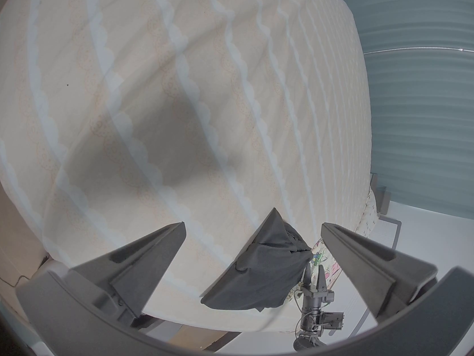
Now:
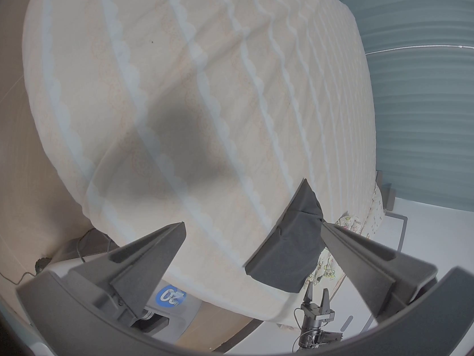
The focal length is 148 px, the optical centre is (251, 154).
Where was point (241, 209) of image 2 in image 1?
[189, 251]
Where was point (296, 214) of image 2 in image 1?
[259, 250]
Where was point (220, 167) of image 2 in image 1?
[156, 215]
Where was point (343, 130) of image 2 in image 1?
[331, 143]
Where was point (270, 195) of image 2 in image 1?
[227, 233]
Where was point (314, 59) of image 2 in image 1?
[293, 63]
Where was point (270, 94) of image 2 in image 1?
[221, 119]
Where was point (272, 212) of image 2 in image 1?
[231, 248]
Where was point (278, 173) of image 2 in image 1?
[236, 209]
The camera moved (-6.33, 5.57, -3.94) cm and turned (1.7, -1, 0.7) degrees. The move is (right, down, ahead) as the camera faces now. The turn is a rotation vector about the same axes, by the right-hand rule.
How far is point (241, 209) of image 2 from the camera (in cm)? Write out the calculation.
Same point in image 1: (189, 251)
Lens distortion: too large to triangulate
Estimated depth ≈ 20.3 cm
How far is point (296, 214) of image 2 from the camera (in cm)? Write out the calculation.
Same point in image 1: (259, 250)
Lens distortion: too large to triangulate
Estimated depth ≈ 25.4 cm
